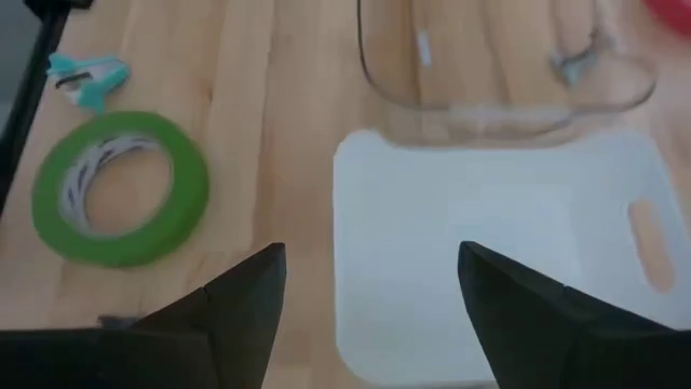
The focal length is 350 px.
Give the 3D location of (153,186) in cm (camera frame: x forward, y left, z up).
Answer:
(28.0, 15.2, 0.9)

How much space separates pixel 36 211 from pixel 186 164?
10.7 centimetres

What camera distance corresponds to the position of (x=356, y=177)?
0.739 ft

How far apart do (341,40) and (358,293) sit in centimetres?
23.4

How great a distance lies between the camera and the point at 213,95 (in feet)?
1.02

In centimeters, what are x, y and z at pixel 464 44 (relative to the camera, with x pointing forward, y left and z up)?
(33.6, -11.8, 14.7)

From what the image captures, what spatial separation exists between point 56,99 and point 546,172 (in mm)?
410

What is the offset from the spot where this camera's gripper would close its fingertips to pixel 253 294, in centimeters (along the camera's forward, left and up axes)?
(-3.4, 3.0, -0.2)

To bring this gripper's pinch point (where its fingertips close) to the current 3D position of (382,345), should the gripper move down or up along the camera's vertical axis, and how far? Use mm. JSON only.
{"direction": "down", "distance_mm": 84}

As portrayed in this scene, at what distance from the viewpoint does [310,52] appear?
1.075 ft

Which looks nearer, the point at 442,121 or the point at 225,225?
the point at 225,225

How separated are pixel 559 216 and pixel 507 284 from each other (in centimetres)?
23.5

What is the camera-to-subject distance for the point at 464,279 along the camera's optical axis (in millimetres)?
102

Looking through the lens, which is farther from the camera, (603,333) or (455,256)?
(455,256)

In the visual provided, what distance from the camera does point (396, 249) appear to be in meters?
0.26

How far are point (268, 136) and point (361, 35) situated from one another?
138mm

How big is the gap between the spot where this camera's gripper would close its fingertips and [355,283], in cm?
15.2

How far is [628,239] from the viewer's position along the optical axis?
0.735ft

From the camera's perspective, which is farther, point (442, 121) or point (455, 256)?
point (442, 121)

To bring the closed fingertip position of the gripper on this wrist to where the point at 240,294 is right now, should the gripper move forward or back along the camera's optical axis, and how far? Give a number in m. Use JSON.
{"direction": "back", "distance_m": 0.039}

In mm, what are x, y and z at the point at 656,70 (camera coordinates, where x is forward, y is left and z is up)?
(333, -301, 122)

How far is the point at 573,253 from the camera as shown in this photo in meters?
0.26

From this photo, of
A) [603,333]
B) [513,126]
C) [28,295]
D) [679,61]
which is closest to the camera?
[603,333]

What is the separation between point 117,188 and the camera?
0.28m

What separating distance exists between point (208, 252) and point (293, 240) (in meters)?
0.06

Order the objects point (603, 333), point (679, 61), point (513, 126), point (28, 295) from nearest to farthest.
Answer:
1. point (603, 333)
2. point (28, 295)
3. point (513, 126)
4. point (679, 61)

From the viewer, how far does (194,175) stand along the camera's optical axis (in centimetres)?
26.0
